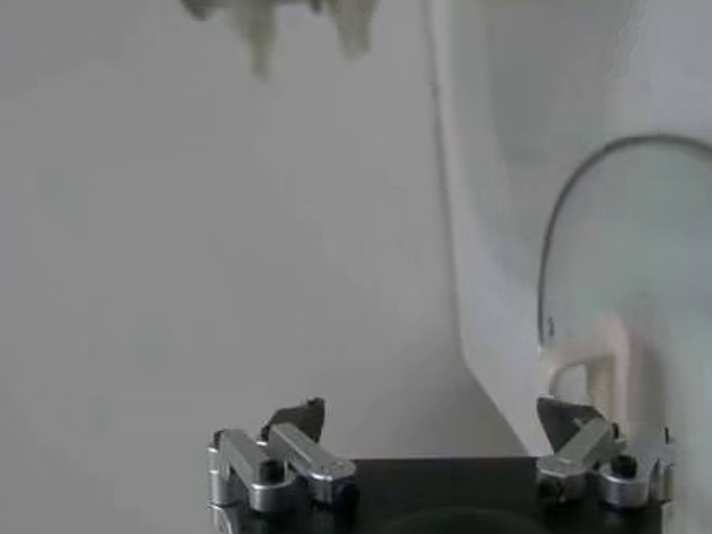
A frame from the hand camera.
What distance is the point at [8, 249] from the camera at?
652 mm
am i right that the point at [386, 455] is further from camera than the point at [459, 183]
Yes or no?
Yes
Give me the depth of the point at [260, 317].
695 mm
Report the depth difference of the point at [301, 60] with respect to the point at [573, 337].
263 mm
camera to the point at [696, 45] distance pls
214 mm
